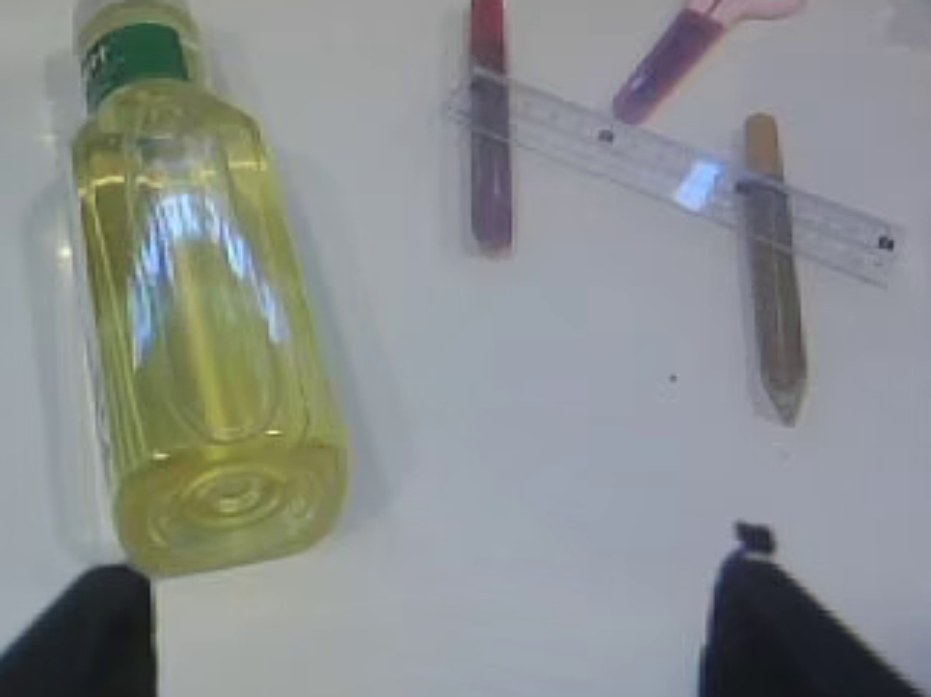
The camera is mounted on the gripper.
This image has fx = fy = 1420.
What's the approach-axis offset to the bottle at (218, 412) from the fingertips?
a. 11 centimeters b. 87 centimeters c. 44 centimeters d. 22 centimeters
d
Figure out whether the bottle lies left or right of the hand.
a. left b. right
a
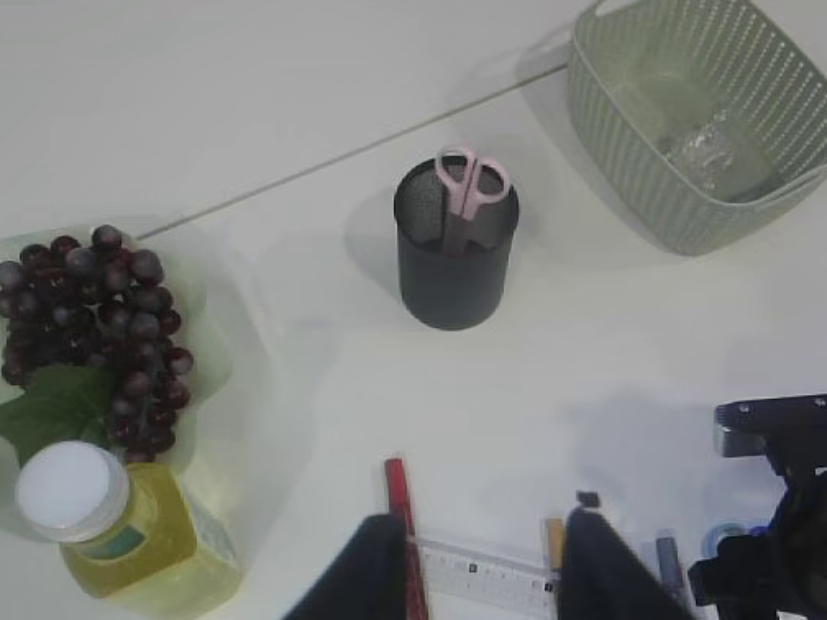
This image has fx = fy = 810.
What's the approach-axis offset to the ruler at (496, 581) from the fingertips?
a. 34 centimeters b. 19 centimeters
a
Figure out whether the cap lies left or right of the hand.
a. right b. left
b
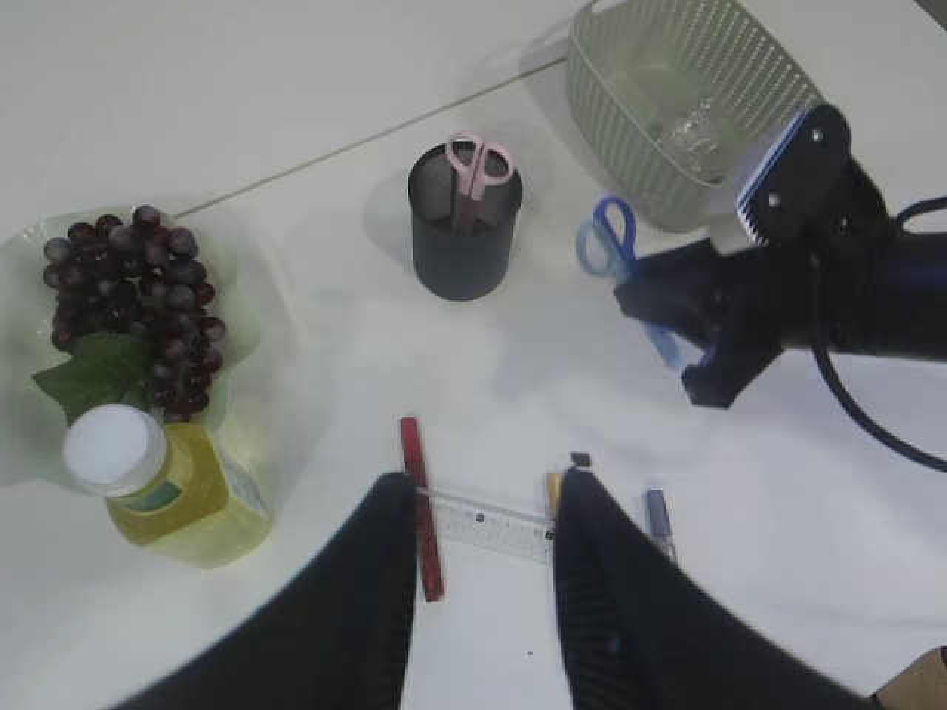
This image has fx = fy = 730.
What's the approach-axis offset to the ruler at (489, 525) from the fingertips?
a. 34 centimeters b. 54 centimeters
a
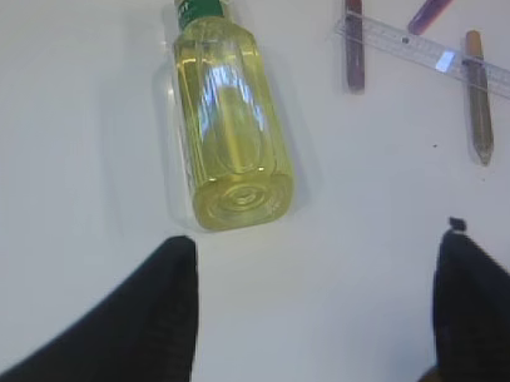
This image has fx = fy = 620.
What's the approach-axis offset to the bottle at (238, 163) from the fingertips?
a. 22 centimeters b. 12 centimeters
a
